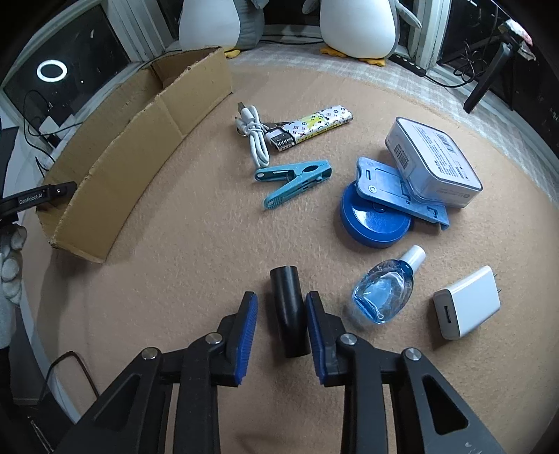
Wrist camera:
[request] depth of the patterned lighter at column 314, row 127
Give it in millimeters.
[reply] About 165mm from the camera.
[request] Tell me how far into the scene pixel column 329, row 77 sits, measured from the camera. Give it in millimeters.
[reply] Roughly 211mm from the viewpoint.
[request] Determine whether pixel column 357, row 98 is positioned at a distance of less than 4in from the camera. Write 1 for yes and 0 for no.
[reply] 0
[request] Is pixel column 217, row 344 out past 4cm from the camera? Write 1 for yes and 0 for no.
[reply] 1
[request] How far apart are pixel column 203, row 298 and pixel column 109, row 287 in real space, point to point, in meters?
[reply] Straight line: 0.105m.
